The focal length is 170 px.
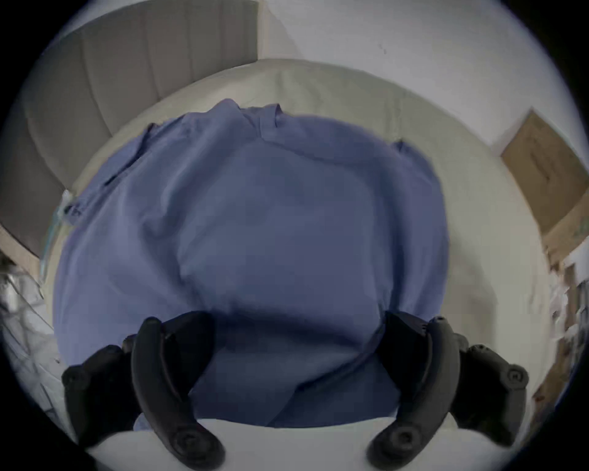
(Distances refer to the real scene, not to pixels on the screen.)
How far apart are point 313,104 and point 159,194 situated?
0.20 m

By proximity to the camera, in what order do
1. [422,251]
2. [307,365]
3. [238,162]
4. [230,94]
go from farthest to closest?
[230,94], [238,162], [422,251], [307,365]

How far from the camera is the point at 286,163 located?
0.399 ft

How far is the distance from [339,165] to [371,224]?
0.05 meters

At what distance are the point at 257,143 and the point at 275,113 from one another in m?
0.05

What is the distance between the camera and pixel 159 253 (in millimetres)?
99

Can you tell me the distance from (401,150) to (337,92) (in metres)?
0.17

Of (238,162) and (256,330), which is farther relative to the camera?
(238,162)

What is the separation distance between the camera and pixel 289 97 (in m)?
0.19

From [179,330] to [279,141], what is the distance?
0.15 m

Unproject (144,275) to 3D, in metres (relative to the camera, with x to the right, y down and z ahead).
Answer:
(-0.110, 0.029, 0.094)

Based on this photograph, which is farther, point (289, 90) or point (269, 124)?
point (289, 90)

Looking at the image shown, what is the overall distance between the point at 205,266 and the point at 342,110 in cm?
23.2

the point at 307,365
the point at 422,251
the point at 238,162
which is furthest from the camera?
the point at 238,162

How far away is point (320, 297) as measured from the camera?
0.291 feet

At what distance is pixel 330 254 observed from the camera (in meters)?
0.10

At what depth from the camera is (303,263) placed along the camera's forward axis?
3.74 inches

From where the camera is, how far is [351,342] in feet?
0.27

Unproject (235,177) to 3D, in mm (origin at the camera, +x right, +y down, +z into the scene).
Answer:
(-43, -43, 118)

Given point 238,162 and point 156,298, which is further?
point 238,162

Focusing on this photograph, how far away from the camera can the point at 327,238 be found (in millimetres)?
101

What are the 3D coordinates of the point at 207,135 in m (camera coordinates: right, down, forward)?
(-0.081, -0.093, 0.130)

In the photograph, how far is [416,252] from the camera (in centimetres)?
9.9
